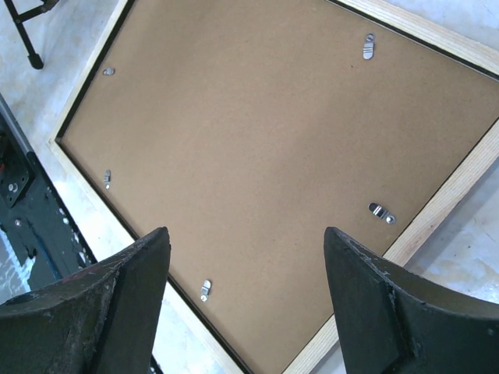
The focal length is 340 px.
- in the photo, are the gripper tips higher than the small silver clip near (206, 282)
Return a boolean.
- True
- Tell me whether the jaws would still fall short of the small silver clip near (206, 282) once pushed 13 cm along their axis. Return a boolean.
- False
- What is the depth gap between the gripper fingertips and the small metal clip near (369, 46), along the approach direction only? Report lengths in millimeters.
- 192 mm
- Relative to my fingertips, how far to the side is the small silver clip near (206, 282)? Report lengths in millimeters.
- 47 mm left
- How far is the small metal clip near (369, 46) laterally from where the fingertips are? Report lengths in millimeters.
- 99 mm right
